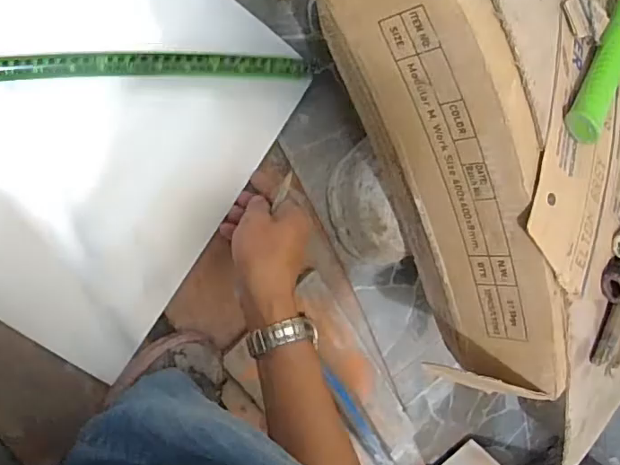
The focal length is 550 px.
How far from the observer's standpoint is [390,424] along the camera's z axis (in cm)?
69.8

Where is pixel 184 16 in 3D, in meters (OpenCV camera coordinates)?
(-0.111, -0.214, 0.509)

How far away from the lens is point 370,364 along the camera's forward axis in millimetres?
679

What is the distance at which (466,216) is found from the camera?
0.448 metres

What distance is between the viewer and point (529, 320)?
0.454 meters

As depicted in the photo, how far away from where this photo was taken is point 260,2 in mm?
566

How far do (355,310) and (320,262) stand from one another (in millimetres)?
82

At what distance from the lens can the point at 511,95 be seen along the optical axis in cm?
38.8

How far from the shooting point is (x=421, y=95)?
414mm

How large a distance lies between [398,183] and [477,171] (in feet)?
0.309

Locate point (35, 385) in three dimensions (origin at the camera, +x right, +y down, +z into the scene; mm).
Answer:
(-273, 158, 496)

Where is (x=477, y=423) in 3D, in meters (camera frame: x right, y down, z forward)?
(0.288, 0.286, 0.826)

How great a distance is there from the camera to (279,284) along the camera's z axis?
0.461 m

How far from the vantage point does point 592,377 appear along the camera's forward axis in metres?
0.493
